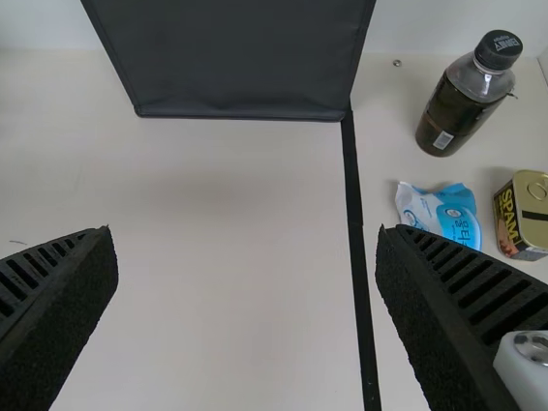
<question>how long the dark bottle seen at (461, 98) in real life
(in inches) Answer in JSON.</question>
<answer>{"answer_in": 6.6}</answer>
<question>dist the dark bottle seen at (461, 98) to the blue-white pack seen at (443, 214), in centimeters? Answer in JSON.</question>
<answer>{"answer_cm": 13.0}</answer>
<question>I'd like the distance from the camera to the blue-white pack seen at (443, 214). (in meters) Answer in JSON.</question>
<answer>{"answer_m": 0.411}</answer>
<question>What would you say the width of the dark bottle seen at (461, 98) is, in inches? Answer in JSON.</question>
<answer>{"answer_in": 2.8}</answer>
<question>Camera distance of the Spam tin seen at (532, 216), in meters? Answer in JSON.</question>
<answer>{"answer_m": 0.428}</answer>
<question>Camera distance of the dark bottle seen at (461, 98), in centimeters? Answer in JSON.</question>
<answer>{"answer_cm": 41.6}</answer>
